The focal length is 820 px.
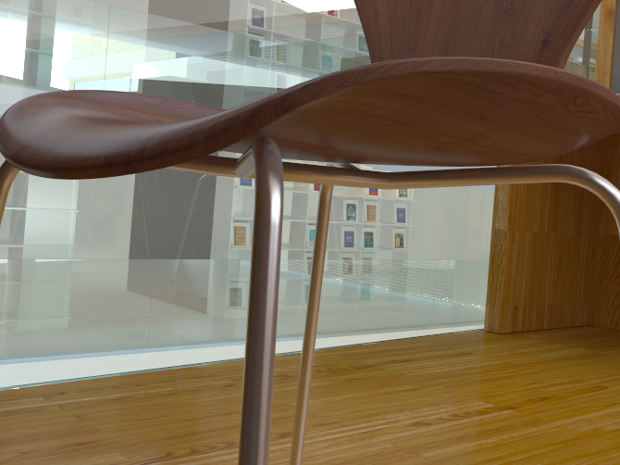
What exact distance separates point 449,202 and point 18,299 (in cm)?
109

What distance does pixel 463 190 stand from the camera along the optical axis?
2.04m

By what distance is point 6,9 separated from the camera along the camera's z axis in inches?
46.9

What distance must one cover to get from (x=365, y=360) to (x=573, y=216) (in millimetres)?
933

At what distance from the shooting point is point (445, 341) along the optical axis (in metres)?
1.94

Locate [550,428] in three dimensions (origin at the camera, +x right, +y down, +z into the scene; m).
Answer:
(0.36, 0.30, 1.25)

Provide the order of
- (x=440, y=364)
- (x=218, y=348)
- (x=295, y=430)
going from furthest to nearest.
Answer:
1. (x=440, y=364)
2. (x=218, y=348)
3. (x=295, y=430)

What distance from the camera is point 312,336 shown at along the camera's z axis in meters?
0.78

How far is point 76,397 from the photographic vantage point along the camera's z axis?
124 centimetres

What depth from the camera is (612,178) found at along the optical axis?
234 cm

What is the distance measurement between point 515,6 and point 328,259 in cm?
115

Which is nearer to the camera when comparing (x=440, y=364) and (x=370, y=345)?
(x=440, y=364)

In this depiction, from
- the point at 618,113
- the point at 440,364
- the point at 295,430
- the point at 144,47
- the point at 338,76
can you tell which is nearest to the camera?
the point at 338,76

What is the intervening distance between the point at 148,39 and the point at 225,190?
31 centimetres

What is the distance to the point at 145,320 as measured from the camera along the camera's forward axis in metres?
1.41

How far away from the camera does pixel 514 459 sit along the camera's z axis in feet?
3.56

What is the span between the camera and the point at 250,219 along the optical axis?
1556 millimetres

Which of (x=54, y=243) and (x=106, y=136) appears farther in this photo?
(x=54, y=243)

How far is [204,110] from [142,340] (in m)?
0.80

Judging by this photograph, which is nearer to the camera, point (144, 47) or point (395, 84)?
point (395, 84)

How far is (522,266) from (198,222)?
1013 millimetres

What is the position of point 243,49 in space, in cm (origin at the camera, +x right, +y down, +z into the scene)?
(-12, -34, 150)

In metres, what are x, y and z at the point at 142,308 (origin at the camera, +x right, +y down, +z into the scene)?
(-0.28, 0.13, 1.41)
